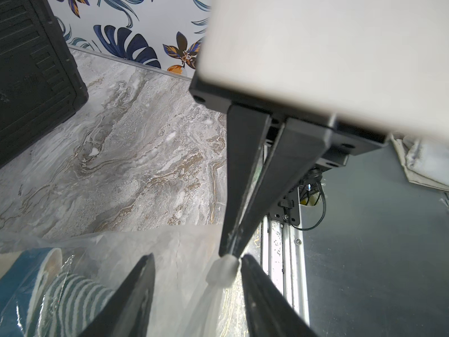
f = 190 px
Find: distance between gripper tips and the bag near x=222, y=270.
Distance is 14 millimeters.
